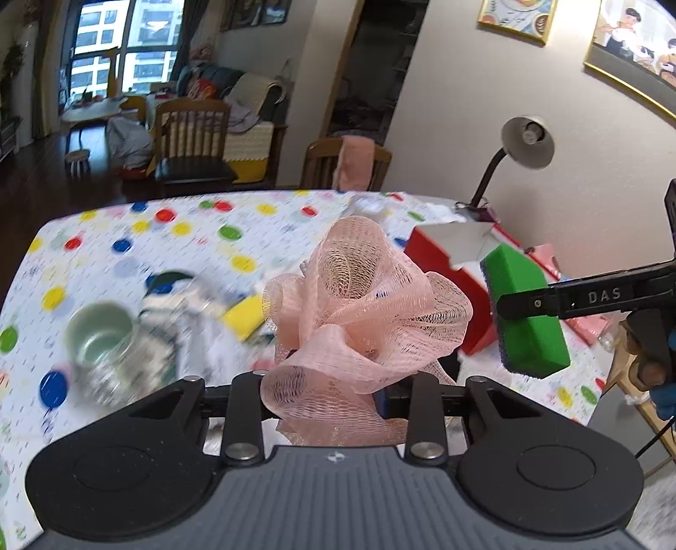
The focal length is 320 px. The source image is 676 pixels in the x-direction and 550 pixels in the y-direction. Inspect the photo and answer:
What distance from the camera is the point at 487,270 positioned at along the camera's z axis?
0.774ft

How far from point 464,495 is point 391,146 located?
1426 mm

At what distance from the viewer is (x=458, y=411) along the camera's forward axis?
88 mm

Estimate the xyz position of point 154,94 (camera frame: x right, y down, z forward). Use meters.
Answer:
(-2.263, -2.338, 2.984)

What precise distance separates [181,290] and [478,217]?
79.3 centimetres

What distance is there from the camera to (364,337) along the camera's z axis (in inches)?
4.45

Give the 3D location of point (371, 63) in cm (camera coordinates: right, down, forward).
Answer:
(41.4, -247.2, 296.6)

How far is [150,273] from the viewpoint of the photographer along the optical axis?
412 mm

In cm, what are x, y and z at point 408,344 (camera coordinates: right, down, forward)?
(2.5, 2.2, 10.6)

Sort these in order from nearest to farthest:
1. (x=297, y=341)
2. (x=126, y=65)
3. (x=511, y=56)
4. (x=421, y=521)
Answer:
1. (x=421, y=521)
2. (x=297, y=341)
3. (x=511, y=56)
4. (x=126, y=65)

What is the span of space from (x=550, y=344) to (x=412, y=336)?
16.2 centimetres

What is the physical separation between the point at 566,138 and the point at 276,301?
1014 mm

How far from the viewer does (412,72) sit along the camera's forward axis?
1.090 meters

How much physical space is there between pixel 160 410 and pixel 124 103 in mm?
3973

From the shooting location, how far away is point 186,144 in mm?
1559

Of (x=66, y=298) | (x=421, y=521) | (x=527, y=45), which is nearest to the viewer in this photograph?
(x=421, y=521)

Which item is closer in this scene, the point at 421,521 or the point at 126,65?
the point at 421,521

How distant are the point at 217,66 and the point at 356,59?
1.655 metres

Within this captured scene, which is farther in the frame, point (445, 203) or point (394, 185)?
point (394, 185)

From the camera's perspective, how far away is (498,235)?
62.4cm

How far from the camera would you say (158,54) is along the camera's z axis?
116.68 inches

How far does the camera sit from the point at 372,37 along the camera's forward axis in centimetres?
280.2

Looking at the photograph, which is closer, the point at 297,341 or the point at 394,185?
the point at 297,341
